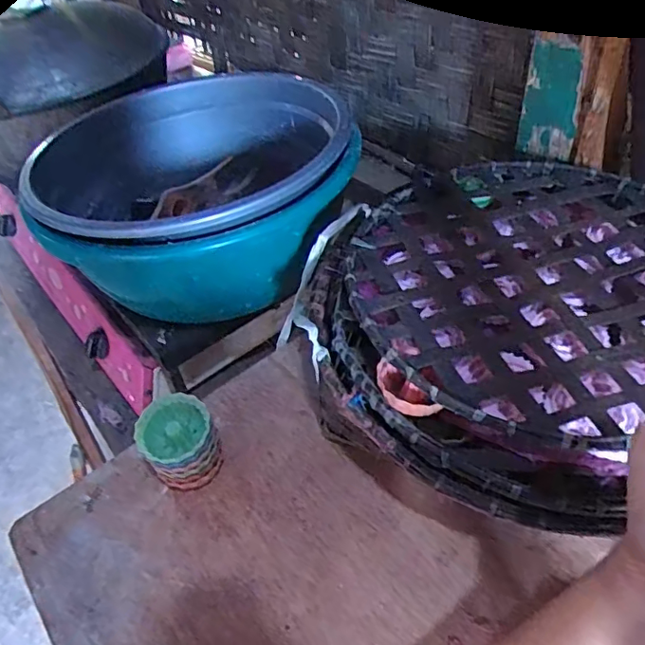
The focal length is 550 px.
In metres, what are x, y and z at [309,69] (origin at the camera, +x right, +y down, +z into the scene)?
(-0.028, -0.545, 1.191)

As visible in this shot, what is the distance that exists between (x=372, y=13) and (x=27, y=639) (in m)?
1.571

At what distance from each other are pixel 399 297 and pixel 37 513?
1.250ft

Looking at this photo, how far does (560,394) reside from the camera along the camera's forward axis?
429 mm

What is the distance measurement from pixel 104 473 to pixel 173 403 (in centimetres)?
10.7

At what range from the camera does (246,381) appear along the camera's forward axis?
1.914 feet

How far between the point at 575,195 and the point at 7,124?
869 mm

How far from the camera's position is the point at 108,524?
0.491m

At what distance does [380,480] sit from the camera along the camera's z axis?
0.491 meters

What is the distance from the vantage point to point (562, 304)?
481 millimetres

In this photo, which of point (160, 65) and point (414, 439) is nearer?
point (414, 439)

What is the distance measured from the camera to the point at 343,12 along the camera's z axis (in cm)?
96.8

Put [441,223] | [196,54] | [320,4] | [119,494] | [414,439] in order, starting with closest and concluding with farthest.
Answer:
[414,439], [119,494], [441,223], [320,4], [196,54]

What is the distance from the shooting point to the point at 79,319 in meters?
0.958

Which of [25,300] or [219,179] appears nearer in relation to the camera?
[219,179]

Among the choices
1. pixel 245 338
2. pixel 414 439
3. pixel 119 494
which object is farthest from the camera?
pixel 245 338

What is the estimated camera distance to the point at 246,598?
44.1 centimetres

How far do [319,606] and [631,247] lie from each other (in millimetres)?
433

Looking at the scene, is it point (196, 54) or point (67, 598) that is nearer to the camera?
point (67, 598)

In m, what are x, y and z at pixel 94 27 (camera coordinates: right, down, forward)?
(-0.398, -0.515, 0.962)

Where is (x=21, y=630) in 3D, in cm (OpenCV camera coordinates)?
(-75.9, 77.6, 139.1)

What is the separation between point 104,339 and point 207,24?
37.82 inches

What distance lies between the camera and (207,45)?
143.9 centimetres
